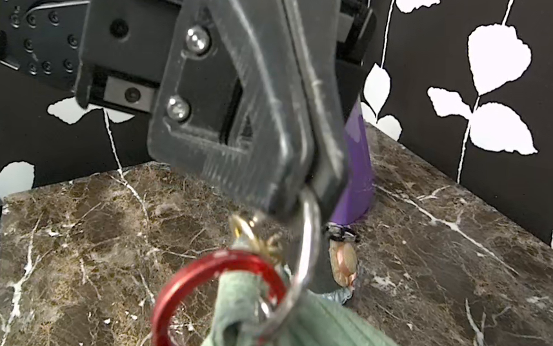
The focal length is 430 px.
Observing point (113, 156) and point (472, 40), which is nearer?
point (472, 40)

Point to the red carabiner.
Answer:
[208, 339]

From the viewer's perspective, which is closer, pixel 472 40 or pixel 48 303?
pixel 48 303

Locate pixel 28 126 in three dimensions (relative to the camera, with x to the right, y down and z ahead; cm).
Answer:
(-42.4, -7.3, 69.3)

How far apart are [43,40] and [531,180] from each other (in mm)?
648

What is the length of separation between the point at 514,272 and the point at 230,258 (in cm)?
59.1

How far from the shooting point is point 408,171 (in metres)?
0.770

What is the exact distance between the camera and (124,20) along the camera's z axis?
0.431 ft

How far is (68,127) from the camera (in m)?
0.724

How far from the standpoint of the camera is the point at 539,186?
637 millimetres

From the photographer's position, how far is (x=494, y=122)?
2.216ft

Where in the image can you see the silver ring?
(306,259)

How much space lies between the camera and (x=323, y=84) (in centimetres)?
9.4

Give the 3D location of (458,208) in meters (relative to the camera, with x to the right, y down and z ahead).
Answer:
(0.270, 0.048, 0.693)

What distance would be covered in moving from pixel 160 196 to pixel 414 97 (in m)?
0.481

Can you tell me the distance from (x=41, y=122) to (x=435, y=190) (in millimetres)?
663

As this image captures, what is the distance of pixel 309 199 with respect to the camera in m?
0.080

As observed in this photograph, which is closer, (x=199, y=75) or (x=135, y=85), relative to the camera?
(x=199, y=75)

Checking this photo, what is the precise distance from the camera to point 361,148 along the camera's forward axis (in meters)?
0.636
